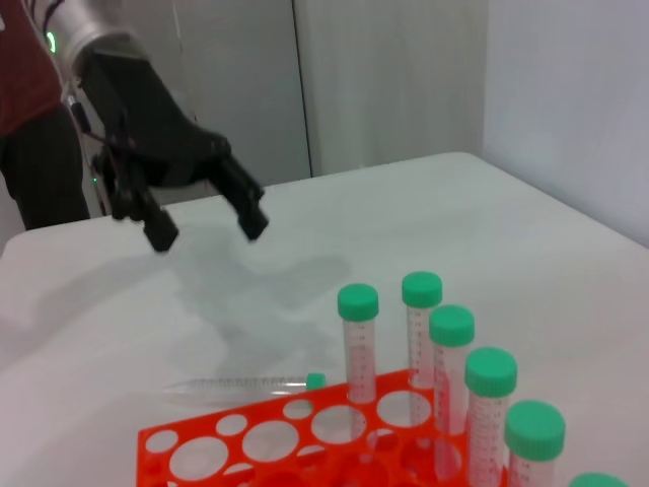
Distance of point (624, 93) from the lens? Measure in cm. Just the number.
57.6

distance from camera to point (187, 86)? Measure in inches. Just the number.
81.8

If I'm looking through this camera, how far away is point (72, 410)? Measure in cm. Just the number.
43.7

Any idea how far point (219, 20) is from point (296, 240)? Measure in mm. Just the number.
1573

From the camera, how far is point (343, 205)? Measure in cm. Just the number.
72.4

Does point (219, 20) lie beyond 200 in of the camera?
Nope.

